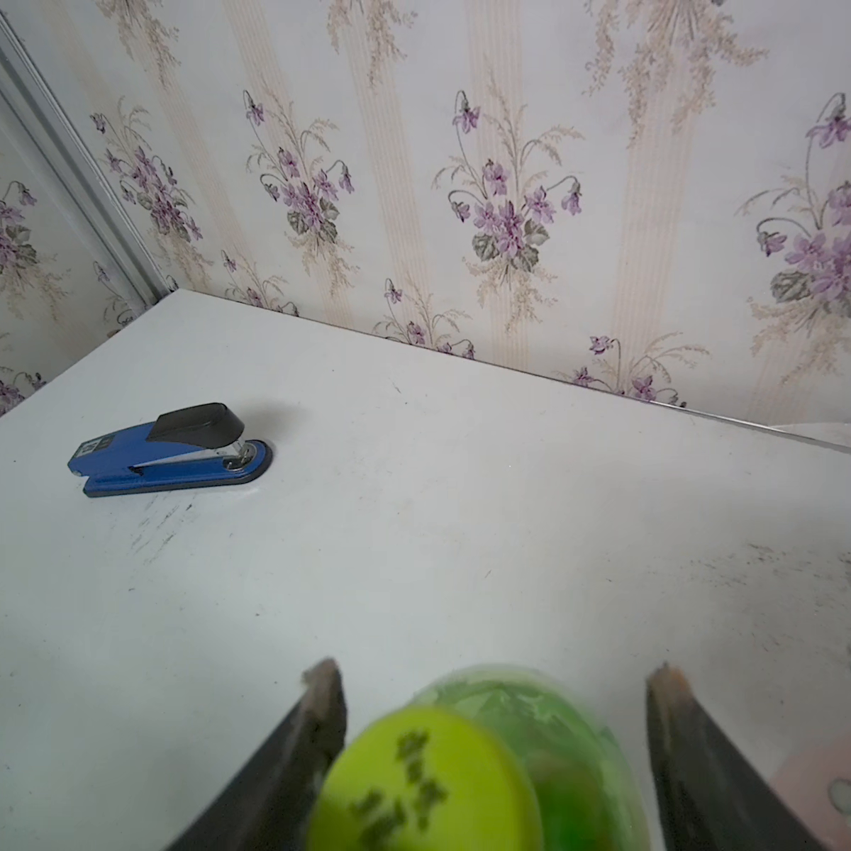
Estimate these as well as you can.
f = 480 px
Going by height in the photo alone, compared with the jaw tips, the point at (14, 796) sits lower.
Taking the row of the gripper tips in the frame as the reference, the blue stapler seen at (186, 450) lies above it.
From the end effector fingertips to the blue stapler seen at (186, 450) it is 0.367 meters.
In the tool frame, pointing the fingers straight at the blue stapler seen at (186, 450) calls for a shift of 0.239 meters left and 0.097 meters down.
